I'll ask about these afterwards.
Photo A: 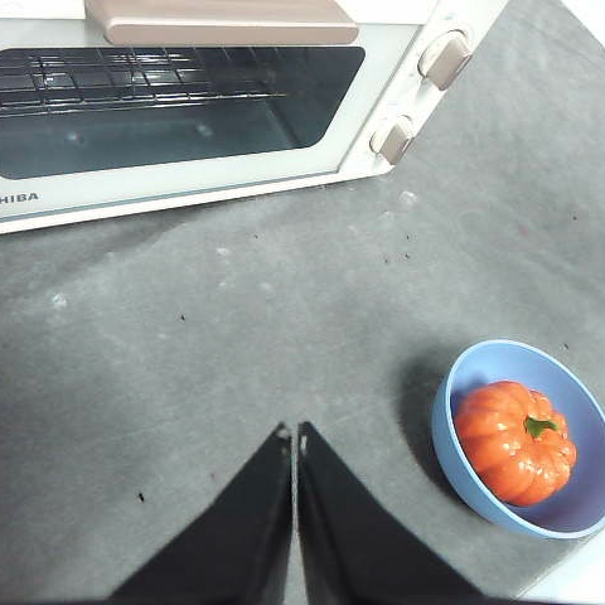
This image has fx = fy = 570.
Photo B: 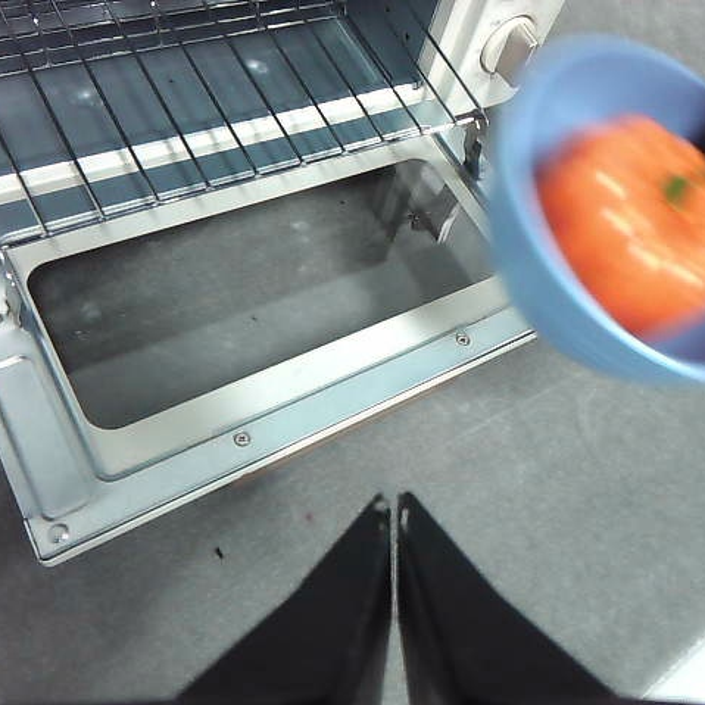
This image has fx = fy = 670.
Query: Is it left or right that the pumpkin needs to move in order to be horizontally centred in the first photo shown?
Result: left
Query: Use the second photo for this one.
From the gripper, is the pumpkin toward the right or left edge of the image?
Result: right
